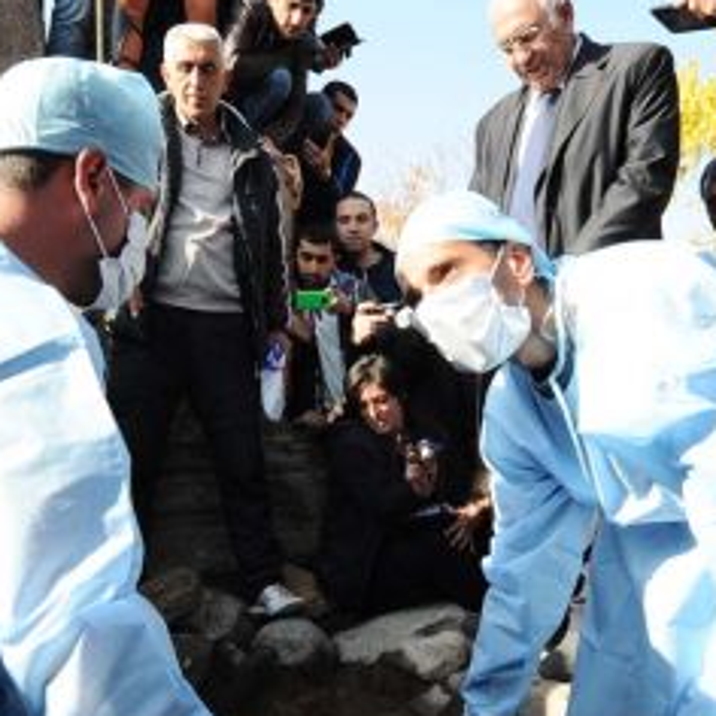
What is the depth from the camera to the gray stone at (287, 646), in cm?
425.0
